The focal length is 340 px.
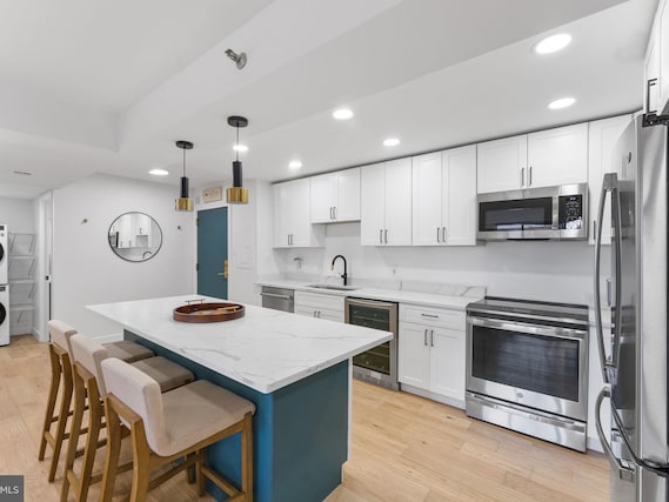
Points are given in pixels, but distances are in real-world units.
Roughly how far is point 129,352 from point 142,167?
87.3 inches

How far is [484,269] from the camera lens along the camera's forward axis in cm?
330

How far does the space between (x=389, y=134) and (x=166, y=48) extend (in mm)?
1741

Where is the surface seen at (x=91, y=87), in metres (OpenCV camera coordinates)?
(-1.68, -1.13, 2.26)

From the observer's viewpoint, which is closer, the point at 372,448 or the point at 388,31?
the point at 388,31

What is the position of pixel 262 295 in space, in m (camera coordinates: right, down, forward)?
(-0.98, 0.60, 4.53)

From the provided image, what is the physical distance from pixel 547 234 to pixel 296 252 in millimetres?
3138

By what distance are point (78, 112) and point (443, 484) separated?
3659mm

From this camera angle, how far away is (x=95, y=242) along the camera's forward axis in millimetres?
4461

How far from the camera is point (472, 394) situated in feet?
9.24

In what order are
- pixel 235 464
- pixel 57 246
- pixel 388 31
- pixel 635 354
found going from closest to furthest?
pixel 635 354, pixel 388 31, pixel 235 464, pixel 57 246

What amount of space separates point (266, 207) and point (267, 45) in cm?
325

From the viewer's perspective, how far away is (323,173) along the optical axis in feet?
13.9

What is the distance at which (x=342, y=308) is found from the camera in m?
3.60

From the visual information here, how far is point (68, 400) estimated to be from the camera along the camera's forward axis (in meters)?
1.93

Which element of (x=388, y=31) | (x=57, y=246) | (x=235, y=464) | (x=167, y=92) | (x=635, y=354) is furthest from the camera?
(x=57, y=246)

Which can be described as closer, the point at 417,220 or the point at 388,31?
the point at 388,31

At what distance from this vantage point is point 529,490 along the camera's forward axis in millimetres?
2015

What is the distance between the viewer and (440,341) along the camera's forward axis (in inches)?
118

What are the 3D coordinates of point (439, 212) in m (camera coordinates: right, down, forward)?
(1.00, -0.37, 3.29)

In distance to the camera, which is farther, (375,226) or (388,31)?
(375,226)

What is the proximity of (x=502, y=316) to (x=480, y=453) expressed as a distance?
966 mm

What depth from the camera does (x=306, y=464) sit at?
5.65ft
